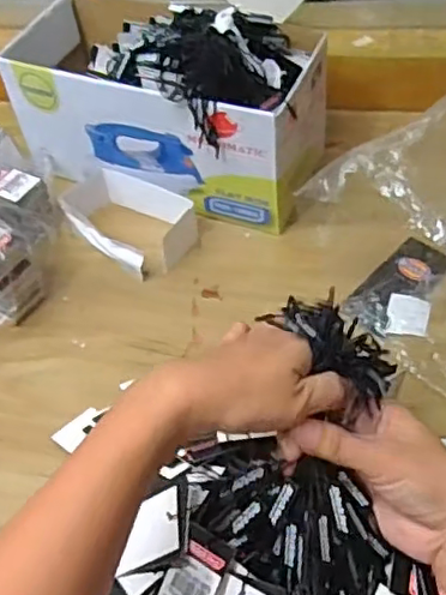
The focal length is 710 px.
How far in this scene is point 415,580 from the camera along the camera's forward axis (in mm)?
376

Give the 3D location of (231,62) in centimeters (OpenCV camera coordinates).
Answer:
(0.7, -18.3, 55.4)

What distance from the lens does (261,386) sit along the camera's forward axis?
34.2 centimetres

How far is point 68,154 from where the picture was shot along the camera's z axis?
692 mm

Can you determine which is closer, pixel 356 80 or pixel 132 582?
pixel 132 582

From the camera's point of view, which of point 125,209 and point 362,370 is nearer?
point 362,370

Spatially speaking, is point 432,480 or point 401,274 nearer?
point 432,480

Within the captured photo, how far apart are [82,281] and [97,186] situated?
9.6cm

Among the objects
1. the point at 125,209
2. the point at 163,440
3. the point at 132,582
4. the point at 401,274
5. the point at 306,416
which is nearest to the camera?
the point at 163,440

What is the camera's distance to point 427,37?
0.717 m

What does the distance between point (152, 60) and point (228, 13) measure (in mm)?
73

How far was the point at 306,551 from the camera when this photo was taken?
367mm

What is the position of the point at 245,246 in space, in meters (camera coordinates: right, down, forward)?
(0.020, -0.047, 0.647)

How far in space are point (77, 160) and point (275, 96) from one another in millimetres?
217

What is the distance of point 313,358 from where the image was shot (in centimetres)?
37.0

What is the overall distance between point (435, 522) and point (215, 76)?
0.366 m

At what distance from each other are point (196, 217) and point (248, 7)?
240mm

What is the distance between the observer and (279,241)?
2.113ft

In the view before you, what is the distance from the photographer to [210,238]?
65.8 centimetres

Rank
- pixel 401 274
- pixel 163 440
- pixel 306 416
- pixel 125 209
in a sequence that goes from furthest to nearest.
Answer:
pixel 125 209 > pixel 401 274 > pixel 306 416 > pixel 163 440

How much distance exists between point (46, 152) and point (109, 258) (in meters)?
0.147

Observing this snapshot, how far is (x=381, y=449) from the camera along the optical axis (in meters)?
0.356

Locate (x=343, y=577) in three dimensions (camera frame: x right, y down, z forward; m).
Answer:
(0.062, 0.144, 0.367)
